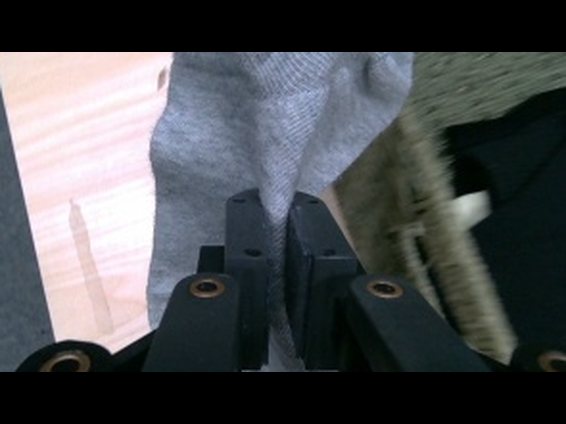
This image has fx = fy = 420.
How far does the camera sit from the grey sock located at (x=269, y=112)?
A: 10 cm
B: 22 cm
A
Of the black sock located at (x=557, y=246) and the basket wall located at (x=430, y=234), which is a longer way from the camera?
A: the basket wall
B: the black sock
B
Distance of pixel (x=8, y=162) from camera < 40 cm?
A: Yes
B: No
B
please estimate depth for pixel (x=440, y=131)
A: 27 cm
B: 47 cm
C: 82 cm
A
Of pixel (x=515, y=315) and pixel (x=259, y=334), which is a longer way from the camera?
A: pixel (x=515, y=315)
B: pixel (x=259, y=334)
A
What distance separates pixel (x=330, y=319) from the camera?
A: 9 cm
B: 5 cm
A
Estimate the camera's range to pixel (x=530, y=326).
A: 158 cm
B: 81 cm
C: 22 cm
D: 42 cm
C
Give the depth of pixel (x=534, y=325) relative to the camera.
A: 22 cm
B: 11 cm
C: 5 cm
A
